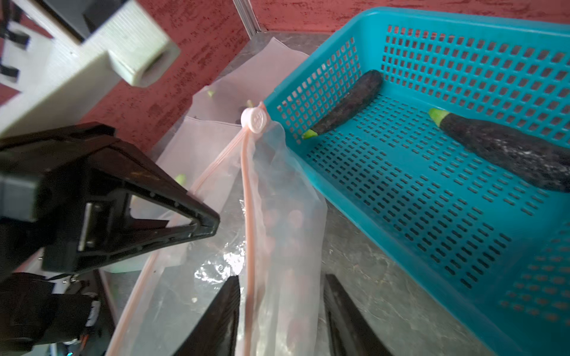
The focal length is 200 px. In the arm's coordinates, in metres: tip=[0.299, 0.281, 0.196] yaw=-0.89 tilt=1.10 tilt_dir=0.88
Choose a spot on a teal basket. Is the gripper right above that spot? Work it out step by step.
Teal basket: at (473, 231)
Spot straight below the gripper: (339, 307)
Offset right in the image: about 0.157 m
Offset up in the image: about 0.065 m
Image right, in the arm's axes = (cos(yaw), sin(yaw)) = (cos(-0.89), sin(-0.89)) = (0.629, -0.777)
Image up, in the arm's axes = (-sin(yaw), cos(yaw)) = (0.777, 0.629)
Move = offset right * image right + offset up * image up = 0.157 * (0.629, -0.777) + 0.065 * (0.777, 0.629) = (0.149, -0.081) m
Target = tip + move = (0.299, 0.281) + (0.149, -0.081) = (0.448, 0.200) m
Length of the move = sqrt(0.149^2 + (-0.081)^2) = 0.170 m
Lined up (within 0.02 m)? 0.170 >= 0.02, so no
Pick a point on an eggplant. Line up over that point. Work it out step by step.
Eggplant: at (501, 149)
Spot straight below the gripper: (339, 307)
Offset right in the image: about 0.203 m
Offset up in the image: about 0.136 m
Image right, in the arm's axes = (cos(yaw), sin(yaw)) = (cos(-0.89), sin(-0.89)) = (0.629, -0.777)
Image up, in the arm's axes = (-sin(yaw), cos(yaw)) = (0.777, 0.629)
Move = offset right * image right + offset up * image up = 0.203 * (0.629, -0.777) + 0.136 * (0.777, 0.629) = (0.233, -0.072) m
Target = tip + move = (0.299, 0.281) + (0.233, -0.072) = (0.532, 0.209) m
Length of the move = sqrt(0.233^2 + (-0.072)^2) = 0.244 m
Lined up already (within 0.02 m)? 0.244 >= 0.02, so no
